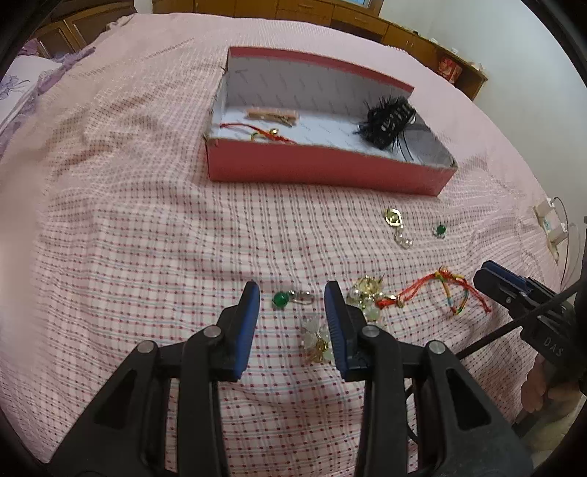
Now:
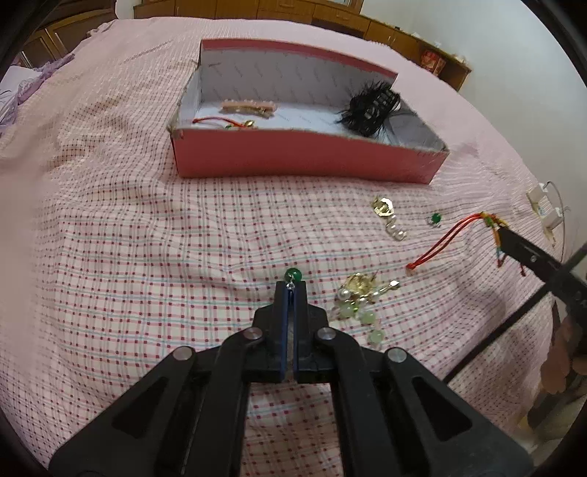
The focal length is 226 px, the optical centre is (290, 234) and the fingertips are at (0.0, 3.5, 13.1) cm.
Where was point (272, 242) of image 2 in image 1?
[293, 246]
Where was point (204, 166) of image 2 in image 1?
[235, 173]
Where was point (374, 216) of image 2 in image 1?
[384, 225]
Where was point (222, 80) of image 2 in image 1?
[248, 86]
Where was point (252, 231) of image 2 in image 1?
[277, 234]
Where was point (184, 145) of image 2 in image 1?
[218, 153]
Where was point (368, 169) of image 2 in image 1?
[381, 182]
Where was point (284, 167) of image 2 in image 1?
[306, 178]
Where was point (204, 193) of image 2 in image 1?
[234, 197]
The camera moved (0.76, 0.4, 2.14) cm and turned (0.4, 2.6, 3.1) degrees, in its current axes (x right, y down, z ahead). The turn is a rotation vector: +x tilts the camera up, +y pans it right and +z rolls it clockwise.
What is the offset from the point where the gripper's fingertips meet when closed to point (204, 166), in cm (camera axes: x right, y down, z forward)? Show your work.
Match in image 1: (235, 173)
Lens distortion: too large to triangulate
Depth ≈ 15.7 cm
Right of the camera ≈ -6.5 cm
Down from the camera ≈ -5.1 cm
Offset = (right, down, depth) - fingertips = (-6.5, -5.1, 15.7) - (0.0, 3.5, 13.1) = (-6.5, -8.6, 2.6) cm
Would the fingertips close on that exact spot? no
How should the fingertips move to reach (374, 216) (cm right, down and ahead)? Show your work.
Match in image 1: (384, 225)
Lens distortion: small
Corrected for the turn = (384, 225) rotated by (-0.4, -2.6, -3.1) degrees = (372, 222)
Shift in y = 222 - 216 = 6 px, too small to triangulate
Depth ≈ 17.6 cm
Right of the camera ≈ 6.9 cm
Down from the camera ≈ -1.5 cm
Offset = (right, down, depth) - fingertips = (6.9, -1.5, 17.6) - (0.0, 3.5, 13.1) = (6.9, -5.0, 4.5) cm
Would the fingertips close on that exact spot? no
